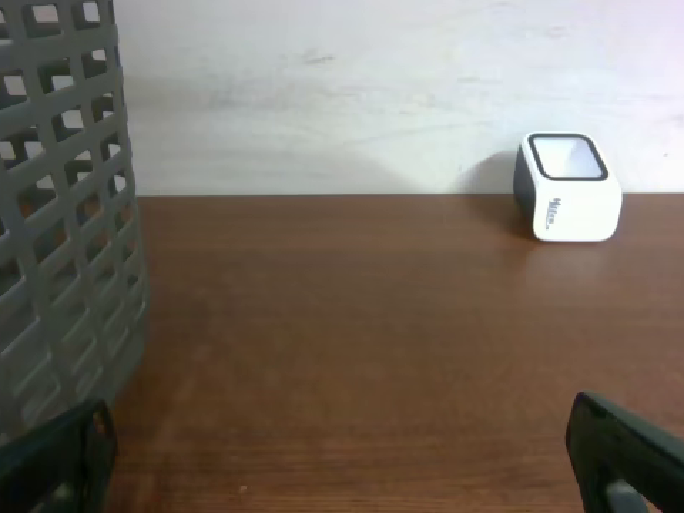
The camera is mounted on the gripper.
Where is the grey basket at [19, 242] left-right relative to the gripper fingers, and how far? (Unit: centimeters) Use signs: + is right. -> -13.8
How far off is the grey basket from whoever took this picture? (Unit: centimeters) -> 19.5
